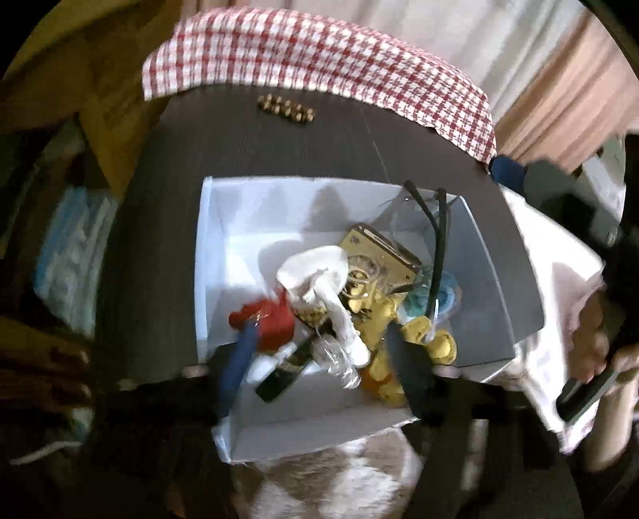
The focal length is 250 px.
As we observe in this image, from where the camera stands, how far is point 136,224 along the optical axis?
0.177 metres

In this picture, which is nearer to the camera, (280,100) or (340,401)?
(340,401)

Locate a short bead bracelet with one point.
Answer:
(285,109)

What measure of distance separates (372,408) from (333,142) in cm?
28.7

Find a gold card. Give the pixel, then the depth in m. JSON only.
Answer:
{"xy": [379, 251], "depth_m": 0.205}

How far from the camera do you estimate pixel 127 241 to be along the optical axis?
0.169m

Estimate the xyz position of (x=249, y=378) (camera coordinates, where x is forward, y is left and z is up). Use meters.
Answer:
(0.154, 0.048, -0.081)

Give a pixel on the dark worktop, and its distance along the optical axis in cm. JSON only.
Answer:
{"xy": [360, 152], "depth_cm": 28.6}

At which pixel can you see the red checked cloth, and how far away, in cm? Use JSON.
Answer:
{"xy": [320, 56], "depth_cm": 27.8}

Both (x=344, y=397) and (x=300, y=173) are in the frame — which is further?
(x=300, y=173)

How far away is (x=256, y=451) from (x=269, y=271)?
13.1 centimetres

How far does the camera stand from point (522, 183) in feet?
0.318

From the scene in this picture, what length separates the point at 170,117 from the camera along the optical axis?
23.9 cm

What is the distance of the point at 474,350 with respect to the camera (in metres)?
0.180

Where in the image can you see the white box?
(212, 247)

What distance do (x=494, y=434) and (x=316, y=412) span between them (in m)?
0.132

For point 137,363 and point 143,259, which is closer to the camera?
point 137,363

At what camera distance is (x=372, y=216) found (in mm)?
208

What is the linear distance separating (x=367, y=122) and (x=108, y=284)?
384 mm

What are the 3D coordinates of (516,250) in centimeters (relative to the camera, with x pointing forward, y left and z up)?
(30.9, -32.8, 2.2)

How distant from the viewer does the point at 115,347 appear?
13.4 cm

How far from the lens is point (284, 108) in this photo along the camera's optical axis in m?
0.280
